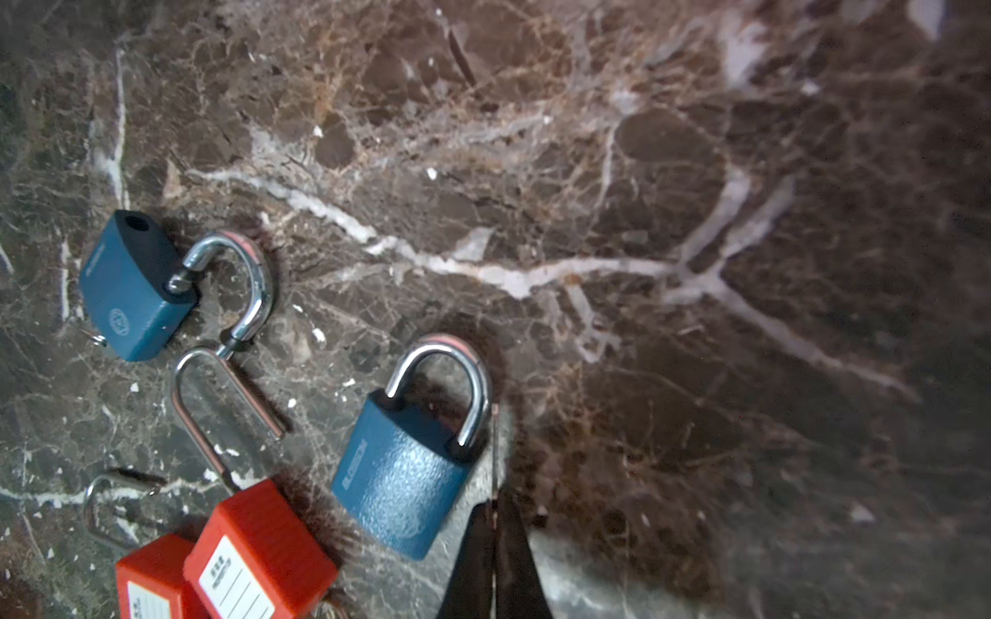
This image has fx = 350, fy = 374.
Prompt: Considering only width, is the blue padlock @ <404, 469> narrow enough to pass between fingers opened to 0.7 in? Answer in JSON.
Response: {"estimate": false}

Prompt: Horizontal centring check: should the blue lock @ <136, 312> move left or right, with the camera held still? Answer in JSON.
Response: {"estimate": "right"}

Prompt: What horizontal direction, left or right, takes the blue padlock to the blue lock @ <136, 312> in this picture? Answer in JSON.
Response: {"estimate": "left"}

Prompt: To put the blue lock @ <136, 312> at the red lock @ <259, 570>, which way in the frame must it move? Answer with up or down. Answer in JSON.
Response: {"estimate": "down"}

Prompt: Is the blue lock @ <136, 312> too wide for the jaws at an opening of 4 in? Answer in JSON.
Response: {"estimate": false}

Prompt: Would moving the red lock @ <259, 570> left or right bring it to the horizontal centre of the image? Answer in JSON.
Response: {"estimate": "right"}

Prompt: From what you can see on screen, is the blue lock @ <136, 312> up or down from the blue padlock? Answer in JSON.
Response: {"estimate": "up"}

